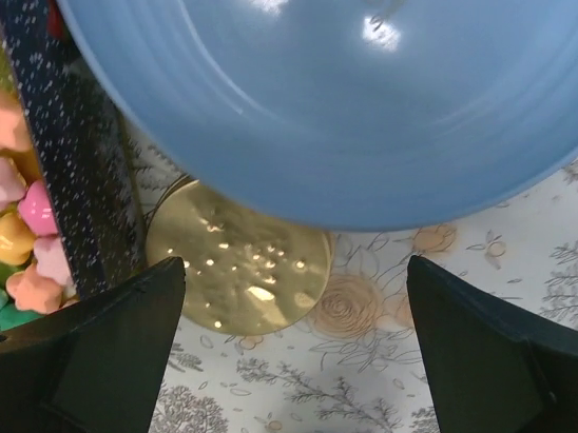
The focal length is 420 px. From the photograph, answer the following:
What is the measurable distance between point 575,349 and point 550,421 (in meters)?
0.013

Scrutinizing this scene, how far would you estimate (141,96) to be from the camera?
0.142 meters

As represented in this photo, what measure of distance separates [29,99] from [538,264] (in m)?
0.207

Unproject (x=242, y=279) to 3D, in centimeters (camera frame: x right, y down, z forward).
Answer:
(-2.1, 2.9, 19.1)

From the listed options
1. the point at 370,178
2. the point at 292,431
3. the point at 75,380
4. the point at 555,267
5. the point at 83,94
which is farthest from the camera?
the point at 292,431

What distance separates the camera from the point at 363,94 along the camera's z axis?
0.508 feet

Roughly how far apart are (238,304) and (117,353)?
101mm

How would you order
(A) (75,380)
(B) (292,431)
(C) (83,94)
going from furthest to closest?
(B) (292,431) > (C) (83,94) > (A) (75,380)

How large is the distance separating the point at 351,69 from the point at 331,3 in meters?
0.023

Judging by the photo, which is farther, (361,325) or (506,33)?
(361,325)

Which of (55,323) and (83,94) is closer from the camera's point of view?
(55,323)

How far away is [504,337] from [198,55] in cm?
13.5

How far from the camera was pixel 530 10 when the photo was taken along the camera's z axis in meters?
0.138

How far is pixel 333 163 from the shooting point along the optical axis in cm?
16.1

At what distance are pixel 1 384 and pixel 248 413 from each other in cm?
20.1

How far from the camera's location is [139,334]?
10.8cm

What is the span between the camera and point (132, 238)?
17.8 cm

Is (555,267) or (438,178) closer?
(438,178)

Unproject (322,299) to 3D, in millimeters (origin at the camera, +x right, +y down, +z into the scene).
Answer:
(16, 41, 202)

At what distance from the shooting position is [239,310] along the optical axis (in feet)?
0.644

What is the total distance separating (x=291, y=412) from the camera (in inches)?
9.30

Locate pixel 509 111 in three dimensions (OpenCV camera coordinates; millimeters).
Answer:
(82, -39, 150)

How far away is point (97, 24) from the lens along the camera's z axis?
13.4 centimetres
